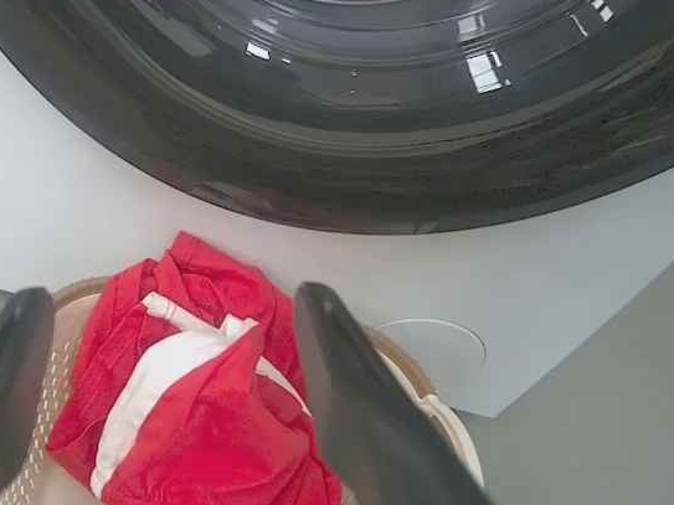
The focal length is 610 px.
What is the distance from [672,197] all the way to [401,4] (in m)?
0.21

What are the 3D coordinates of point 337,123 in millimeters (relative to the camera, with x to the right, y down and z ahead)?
(1, -73, 350)

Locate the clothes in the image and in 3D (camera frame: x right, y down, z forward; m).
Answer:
(197,443), at (-0.076, 0.107, 0.337)

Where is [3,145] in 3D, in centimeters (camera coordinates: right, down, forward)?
(-23.1, -7.4, 38.3)

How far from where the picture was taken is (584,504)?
616mm

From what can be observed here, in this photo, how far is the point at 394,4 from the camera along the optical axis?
348 mm

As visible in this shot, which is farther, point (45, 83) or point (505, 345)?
point (505, 345)

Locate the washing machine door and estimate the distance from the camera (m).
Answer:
[371,119], 0.351 m

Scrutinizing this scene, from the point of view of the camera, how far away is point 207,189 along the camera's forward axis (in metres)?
0.37

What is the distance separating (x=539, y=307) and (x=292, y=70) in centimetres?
26.9

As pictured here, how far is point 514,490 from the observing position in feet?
1.95

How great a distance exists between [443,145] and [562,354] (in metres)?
0.26

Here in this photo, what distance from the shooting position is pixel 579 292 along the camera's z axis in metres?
0.49

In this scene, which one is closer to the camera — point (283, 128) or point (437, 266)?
point (283, 128)

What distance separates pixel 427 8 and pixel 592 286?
0.792ft

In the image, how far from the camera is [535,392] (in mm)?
687

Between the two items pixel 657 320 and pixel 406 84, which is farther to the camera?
pixel 657 320

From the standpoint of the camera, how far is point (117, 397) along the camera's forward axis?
1.211 feet

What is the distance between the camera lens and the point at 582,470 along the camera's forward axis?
2.102 feet
